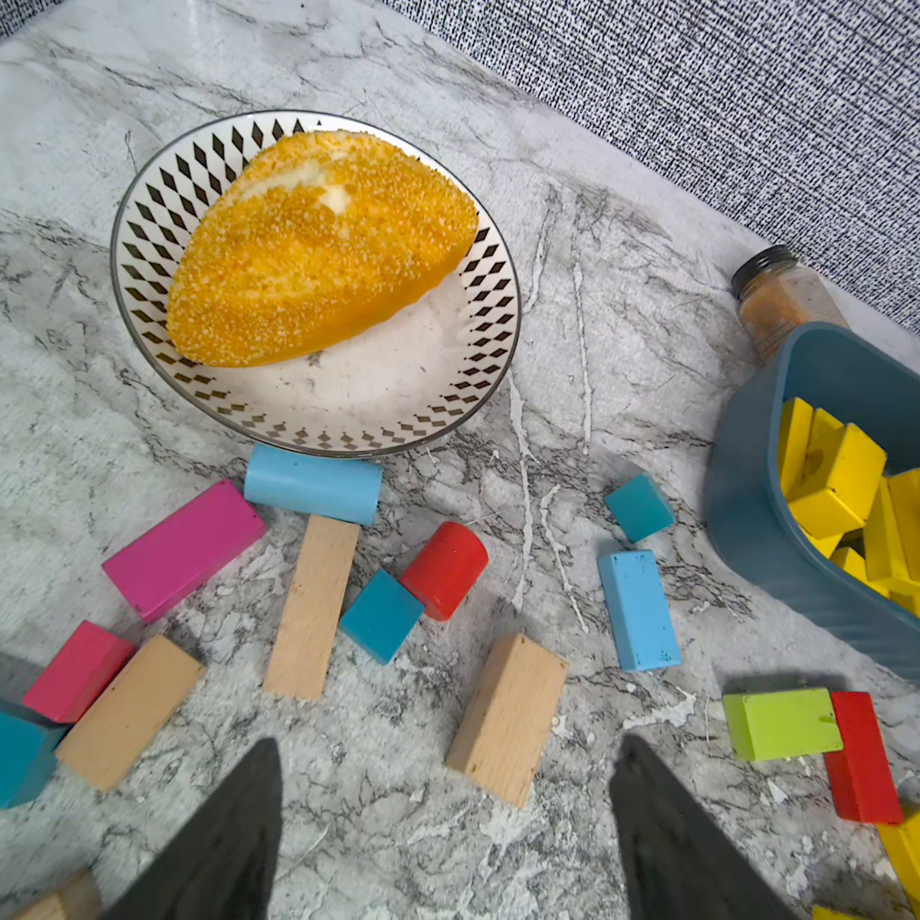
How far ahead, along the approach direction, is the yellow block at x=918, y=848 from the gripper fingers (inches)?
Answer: 3.5
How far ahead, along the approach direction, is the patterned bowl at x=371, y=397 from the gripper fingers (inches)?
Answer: 7.9
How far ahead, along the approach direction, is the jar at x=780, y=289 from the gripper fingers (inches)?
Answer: 12.3
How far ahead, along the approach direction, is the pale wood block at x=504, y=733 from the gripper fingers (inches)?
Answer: 3.3
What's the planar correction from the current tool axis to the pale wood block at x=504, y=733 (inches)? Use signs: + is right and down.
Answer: [1.0, 4.0]
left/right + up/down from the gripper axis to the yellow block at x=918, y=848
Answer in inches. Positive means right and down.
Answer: [9.7, 7.6]
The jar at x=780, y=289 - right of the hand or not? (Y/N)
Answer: Y
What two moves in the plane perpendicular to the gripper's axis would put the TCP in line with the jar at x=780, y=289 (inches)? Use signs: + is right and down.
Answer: [9.4, -1.2]
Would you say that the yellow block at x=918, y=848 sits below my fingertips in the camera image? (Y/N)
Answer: Y
